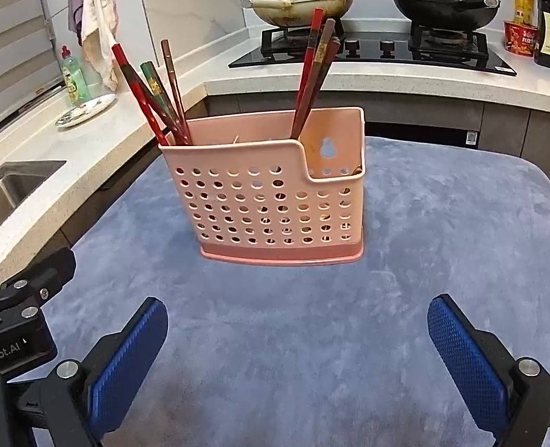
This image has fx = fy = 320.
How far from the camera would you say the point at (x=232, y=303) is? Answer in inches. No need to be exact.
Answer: It's about 12in away.
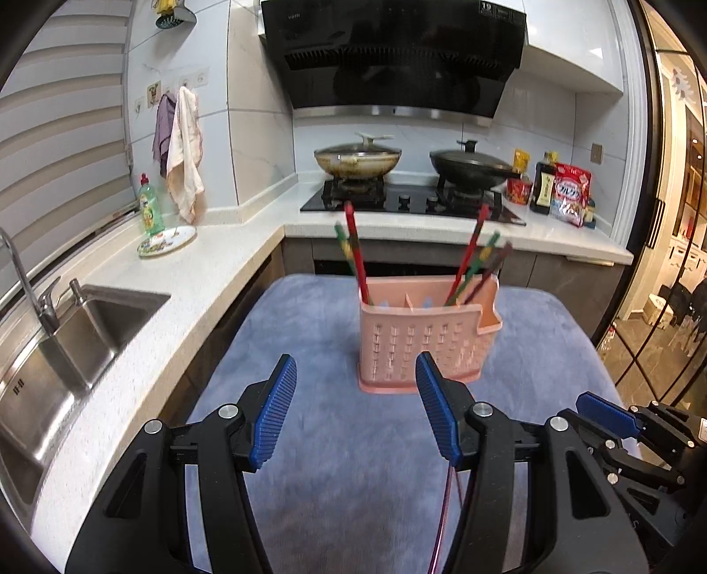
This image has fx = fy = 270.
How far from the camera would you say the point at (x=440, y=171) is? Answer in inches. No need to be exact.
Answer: It's about 35in away.
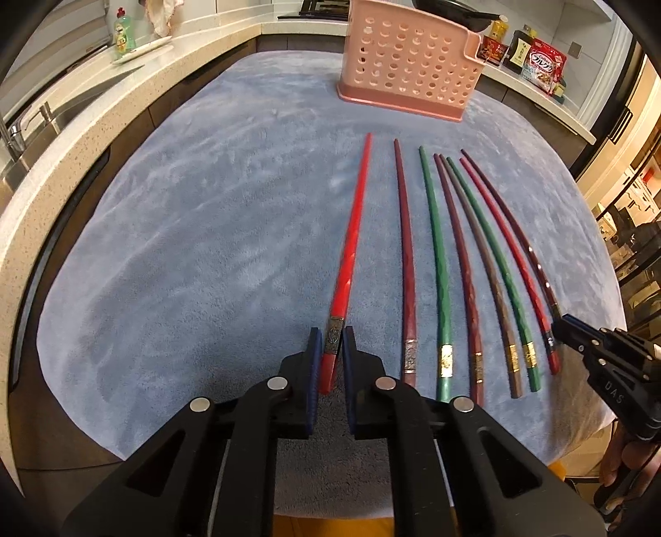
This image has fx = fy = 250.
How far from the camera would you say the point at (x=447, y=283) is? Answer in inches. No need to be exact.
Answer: It's about 6in away.
